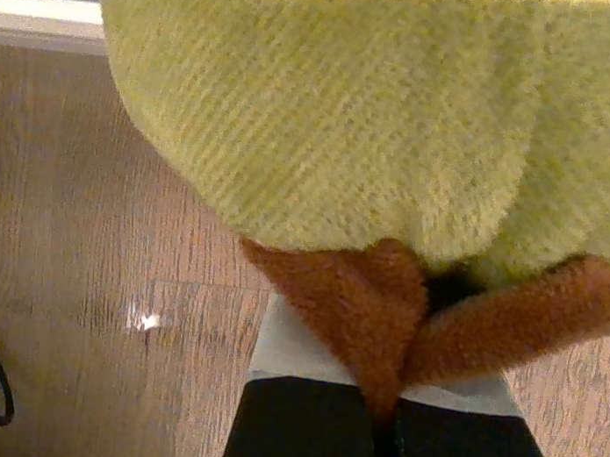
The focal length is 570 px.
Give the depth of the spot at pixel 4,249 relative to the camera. Roughly 56.5 centimeters.
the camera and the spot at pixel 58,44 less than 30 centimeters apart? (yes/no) No.
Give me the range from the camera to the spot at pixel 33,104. Roughly 56.6 centimeters.
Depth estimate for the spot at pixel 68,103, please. Roughly 56.8 centimeters.
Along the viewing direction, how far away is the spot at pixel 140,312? Roughly 57.4 centimeters.
